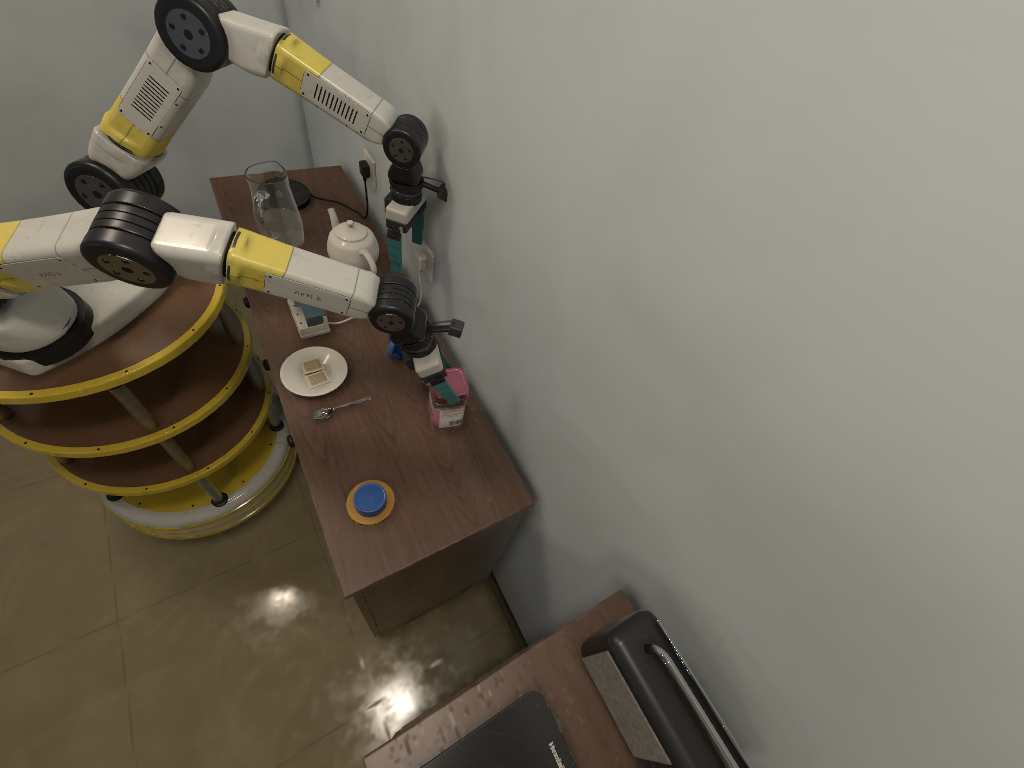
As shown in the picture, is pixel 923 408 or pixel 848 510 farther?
pixel 848 510

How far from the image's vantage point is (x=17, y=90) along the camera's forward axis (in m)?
1.493

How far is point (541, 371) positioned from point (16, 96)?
209.8cm

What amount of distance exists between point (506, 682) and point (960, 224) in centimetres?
72.0

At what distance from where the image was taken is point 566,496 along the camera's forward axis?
0.870 m

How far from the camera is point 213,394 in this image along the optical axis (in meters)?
1.136

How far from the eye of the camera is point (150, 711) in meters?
1.262

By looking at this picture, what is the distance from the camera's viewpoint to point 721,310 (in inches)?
17.41

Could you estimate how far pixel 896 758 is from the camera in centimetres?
42.6

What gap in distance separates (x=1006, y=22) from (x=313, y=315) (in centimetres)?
114.1

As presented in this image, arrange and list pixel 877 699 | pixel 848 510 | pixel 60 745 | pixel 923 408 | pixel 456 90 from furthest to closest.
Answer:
pixel 60 745 > pixel 456 90 > pixel 877 699 > pixel 848 510 > pixel 923 408

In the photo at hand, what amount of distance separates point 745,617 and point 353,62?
148.6 centimetres

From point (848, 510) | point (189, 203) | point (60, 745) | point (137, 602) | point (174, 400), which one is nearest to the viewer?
point (848, 510)

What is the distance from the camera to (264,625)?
1427 mm

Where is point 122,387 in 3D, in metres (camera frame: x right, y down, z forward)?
(-0.816, 0.007, 0.928)

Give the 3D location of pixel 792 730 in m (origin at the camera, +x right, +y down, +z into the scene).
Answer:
(0.338, 0.418, 0.534)

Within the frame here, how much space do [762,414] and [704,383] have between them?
0.226 feet

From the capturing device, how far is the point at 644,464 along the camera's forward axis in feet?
2.051

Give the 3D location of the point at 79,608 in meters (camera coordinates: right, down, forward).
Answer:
(-1.335, 0.693, 1.368)

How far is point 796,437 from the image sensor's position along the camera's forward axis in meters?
0.414

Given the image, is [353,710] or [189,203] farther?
[189,203]

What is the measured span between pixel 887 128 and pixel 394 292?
59.9 centimetres
